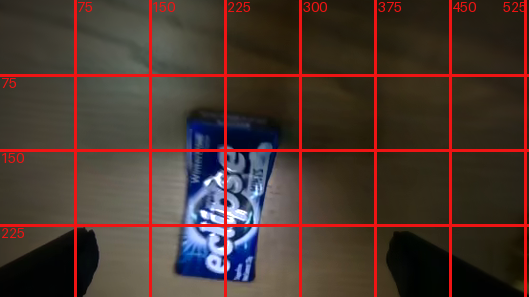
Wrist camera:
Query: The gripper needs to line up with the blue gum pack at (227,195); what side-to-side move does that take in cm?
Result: left by 0.9
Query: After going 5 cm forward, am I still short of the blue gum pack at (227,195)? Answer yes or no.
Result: No
